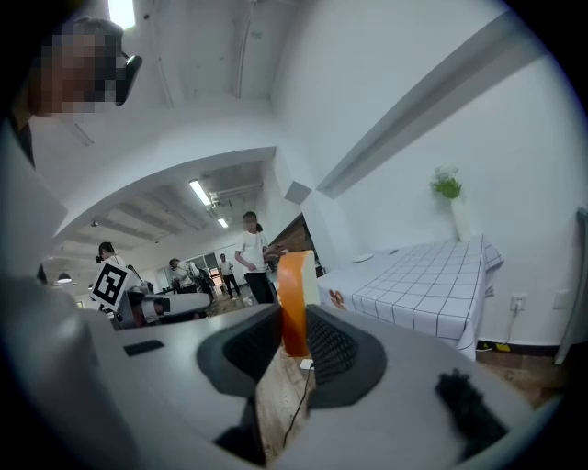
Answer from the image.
Q1. Quick one: depth of the spot at pixel column 352, row 170? Roughly is fine.
A1. Approximately 104 centimeters.

Q2. What distance separates the small white plate @ column 363, row 257 from the camera? Roughly is fine.
A2. Approximately 97 centimeters.

Q3. Which is closer to where the photo was taken from, the spot at pixel column 166, row 258 or the spot at pixel column 378, row 130?
A3. The spot at pixel column 378, row 130.

Q4. How far away from the viewer does the spot at pixel column 201, row 121 sit? Roughly is fine.
A4. Approximately 127 centimeters.

